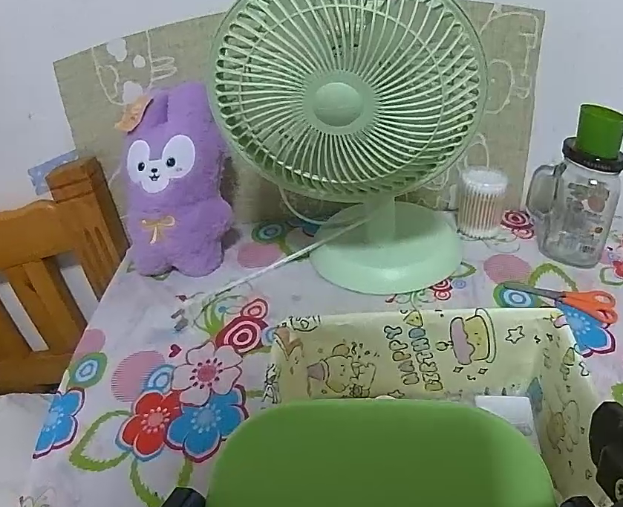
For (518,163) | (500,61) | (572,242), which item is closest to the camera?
(572,242)

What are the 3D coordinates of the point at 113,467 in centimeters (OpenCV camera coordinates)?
(-17.4, 16.6, 33.0)

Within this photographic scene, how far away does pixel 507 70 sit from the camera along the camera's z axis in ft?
1.639

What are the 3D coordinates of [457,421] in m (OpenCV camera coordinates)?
(0.037, 0.042, 0.105)

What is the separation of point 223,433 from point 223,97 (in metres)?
0.271

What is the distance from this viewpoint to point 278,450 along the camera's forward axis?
10.6 cm

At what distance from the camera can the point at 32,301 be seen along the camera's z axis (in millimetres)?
668

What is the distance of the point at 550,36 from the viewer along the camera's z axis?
1.528 ft

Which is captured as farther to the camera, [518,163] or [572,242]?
[518,163]

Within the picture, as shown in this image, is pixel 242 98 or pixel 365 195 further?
pixel 365 195

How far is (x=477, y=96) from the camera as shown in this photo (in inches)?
12.73

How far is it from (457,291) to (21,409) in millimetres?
549

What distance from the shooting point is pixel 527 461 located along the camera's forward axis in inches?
3.74

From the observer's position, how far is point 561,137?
1.767ft

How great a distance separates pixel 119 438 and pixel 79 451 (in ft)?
0.145

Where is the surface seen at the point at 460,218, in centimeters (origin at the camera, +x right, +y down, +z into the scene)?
(18.2, -4.8, 54.8)

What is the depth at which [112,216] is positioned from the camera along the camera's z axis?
600mm

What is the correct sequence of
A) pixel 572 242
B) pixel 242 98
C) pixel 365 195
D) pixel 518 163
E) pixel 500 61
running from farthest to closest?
pixel 518 163 > pixel 500 61 > pixel 572 242 > pixel 365 195 > pixel 242 98

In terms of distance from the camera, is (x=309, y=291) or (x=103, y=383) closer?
(x=103, y=383)

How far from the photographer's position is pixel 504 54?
48.9 cm

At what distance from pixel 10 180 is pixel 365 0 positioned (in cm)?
57.2

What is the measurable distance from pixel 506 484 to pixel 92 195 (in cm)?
59.3

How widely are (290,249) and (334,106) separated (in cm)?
26.1
